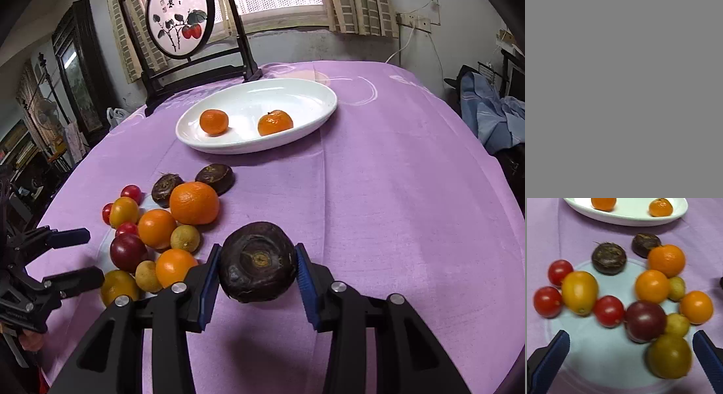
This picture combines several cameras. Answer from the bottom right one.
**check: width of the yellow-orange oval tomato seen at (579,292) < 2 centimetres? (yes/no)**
no

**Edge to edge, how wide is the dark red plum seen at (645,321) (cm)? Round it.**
approx. 4 centimetres

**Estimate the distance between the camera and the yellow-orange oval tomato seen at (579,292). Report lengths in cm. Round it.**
approx. 14 centimetres

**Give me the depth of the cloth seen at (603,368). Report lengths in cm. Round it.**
approx. 13 centimetres

